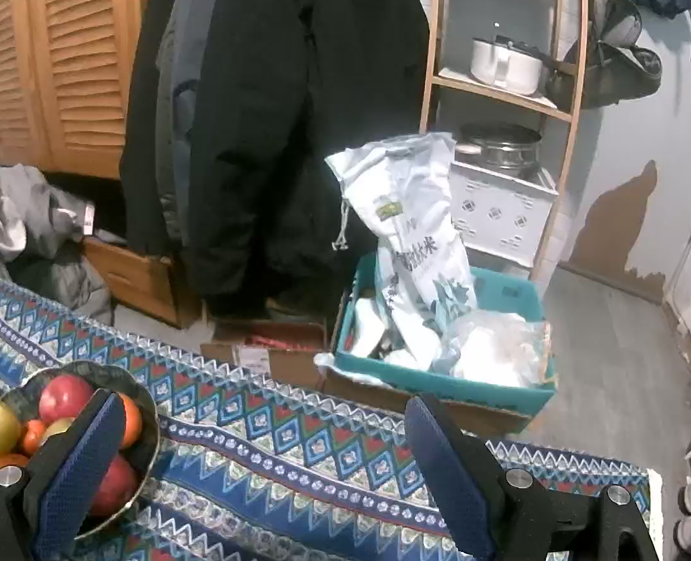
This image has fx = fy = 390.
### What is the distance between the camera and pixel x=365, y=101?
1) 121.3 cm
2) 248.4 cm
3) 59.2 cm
3

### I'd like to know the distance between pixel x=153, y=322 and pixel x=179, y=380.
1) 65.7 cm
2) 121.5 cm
1

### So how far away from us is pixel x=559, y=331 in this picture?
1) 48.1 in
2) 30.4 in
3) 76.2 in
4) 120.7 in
1

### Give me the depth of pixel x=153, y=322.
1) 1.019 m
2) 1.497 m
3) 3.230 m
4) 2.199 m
1

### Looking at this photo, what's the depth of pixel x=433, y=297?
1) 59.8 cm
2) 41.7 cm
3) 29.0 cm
1

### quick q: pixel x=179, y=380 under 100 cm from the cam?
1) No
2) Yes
2

